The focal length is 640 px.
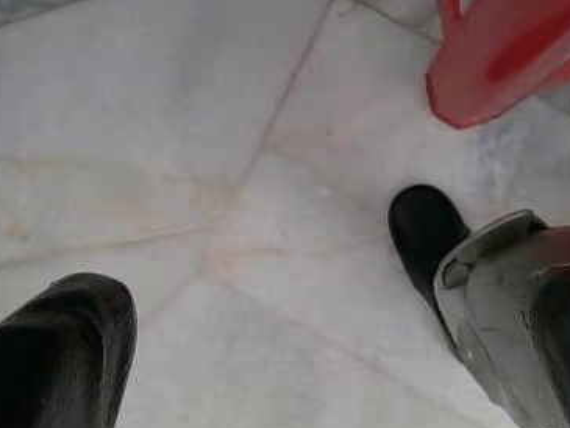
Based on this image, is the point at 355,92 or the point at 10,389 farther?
the point at 355,92

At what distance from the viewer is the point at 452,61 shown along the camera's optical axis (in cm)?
52.7

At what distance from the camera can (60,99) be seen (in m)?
0.67

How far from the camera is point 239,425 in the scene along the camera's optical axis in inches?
26.19

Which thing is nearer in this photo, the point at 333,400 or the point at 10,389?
the point at 10,389

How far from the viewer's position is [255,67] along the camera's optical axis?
0.65 meters

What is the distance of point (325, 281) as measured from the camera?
649mm

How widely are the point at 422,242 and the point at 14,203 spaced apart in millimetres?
428

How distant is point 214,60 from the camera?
2.130ft

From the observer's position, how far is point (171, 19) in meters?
0.65

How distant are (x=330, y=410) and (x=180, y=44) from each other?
1.325 ft

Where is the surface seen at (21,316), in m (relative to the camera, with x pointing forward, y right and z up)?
(0.079, -0.033, -0.013)

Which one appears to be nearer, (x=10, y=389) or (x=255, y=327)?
(x=10, y=389)

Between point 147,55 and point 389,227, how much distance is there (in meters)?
0.30

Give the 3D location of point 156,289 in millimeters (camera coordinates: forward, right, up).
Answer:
(669, -135, -81)

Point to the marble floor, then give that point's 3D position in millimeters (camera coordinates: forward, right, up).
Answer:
[102, 119], at (666, -188, 96)

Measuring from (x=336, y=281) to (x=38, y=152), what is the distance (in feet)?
1.12

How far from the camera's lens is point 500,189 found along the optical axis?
0.63 m
